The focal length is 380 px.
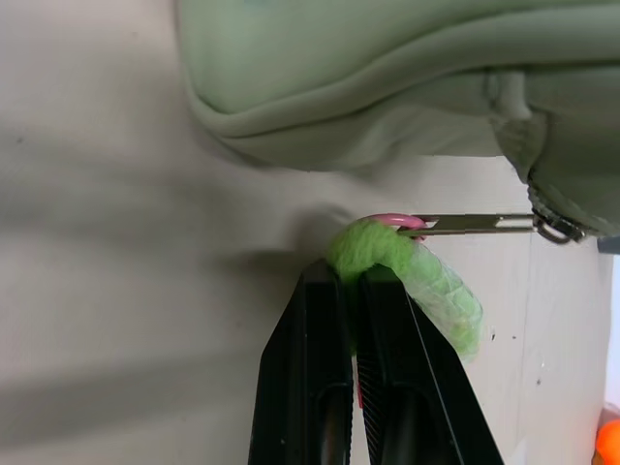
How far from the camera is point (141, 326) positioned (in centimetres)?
8.2

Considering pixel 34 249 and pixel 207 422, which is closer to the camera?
pixel 34 249

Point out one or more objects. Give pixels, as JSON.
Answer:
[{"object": "green plush keychain", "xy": [407, 276]}]

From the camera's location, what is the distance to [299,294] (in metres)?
0.08

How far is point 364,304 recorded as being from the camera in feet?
0.25

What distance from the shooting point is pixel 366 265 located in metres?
0.09

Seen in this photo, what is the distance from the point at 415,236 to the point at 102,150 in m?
0.08

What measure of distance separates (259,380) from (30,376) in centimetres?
4.2

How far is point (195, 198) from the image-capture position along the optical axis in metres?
0.09

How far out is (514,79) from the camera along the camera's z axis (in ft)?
0.20

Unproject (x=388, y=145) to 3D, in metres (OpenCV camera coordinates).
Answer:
(0.018, -0.019, 0.083)

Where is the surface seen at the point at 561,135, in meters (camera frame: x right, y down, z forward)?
(0.047, -0.018, 0.069)

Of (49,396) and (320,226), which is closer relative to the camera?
(49,396)

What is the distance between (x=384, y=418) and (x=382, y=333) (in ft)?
0.05

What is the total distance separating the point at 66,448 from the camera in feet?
0.24

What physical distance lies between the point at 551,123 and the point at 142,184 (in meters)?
0.08

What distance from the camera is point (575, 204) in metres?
0.08
